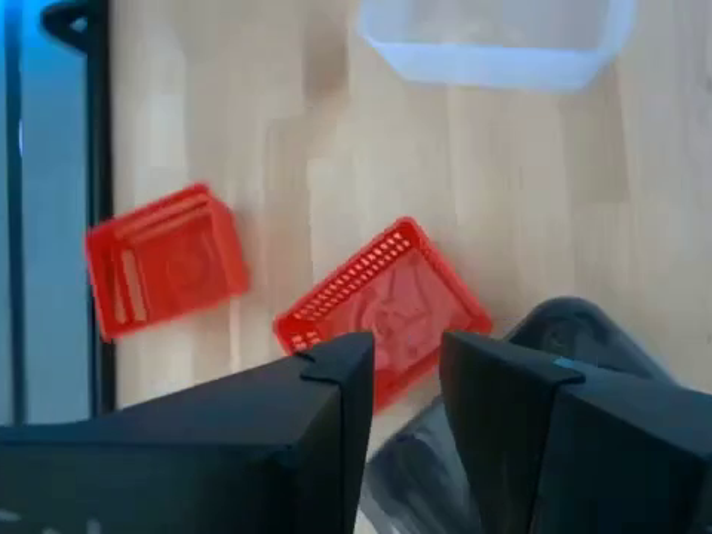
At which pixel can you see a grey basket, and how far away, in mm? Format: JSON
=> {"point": [426, 469], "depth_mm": 348}
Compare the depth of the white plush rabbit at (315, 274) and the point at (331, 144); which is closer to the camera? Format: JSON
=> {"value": null}
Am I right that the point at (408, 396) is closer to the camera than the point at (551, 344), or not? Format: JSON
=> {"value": false}
